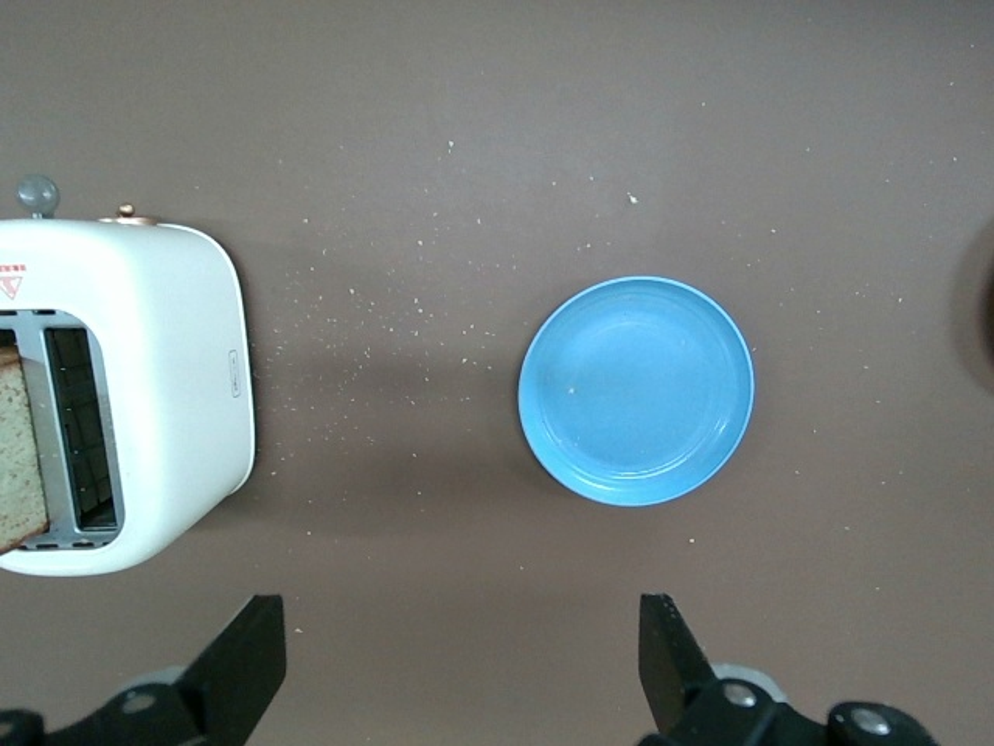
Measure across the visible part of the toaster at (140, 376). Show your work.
True size: about 15.5 cm
Edges: (24, 376), (249, 376)
Size in the image = 249 - 24 = 225 px
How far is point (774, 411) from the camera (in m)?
0.53
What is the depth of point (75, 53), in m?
0.46
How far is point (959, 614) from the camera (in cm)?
57.9
